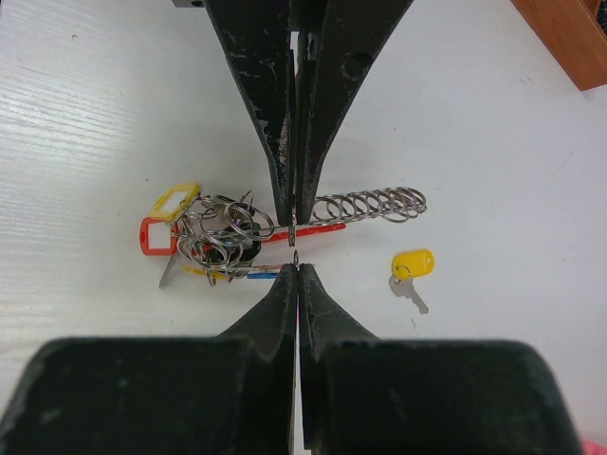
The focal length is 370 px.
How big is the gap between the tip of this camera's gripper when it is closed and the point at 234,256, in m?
0.031

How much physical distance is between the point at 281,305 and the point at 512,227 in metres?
0.370

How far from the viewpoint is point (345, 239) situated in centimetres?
28.7

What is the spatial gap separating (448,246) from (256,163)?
0.647 ft

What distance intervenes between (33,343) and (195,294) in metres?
0.086

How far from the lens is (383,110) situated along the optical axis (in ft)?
1.013

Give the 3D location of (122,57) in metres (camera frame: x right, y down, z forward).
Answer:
(-0.106, -0.101, 0.216)

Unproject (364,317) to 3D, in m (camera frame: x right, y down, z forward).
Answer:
(0.049, 0.070, 0.295)

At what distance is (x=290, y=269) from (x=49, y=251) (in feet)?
0.478

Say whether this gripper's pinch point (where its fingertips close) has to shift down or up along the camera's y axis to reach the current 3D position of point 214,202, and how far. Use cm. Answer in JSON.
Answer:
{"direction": "up", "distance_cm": 2.9}

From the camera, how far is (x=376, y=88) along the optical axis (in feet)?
1.002

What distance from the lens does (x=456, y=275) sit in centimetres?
34.6

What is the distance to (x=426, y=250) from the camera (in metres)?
0.326

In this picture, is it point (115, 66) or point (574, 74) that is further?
point (574, 74)

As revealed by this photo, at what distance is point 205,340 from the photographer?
34 millimetres

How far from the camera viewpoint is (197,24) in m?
0.237

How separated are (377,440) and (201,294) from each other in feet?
0.718

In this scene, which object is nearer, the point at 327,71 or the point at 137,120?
the point at 327,71

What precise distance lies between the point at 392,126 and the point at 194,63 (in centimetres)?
16.5

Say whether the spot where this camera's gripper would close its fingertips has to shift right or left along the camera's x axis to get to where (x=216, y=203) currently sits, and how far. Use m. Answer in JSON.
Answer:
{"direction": "left", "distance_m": 0.037}

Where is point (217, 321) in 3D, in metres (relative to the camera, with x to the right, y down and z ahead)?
(-0.055, 0.060, 0.239)

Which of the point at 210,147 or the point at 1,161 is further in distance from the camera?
the point at 210,147

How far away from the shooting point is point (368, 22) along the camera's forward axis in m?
0.088

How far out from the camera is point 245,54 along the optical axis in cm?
9.4

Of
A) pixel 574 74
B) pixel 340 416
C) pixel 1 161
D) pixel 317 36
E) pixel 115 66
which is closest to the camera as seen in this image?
pixel 340 416

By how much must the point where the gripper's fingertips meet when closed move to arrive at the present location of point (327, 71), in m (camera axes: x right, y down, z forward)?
(0.008, -0.060, -0.048)

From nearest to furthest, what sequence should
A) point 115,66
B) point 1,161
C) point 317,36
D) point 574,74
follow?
point 317,36 < point 1,161 < point 115,66 < point 574,74
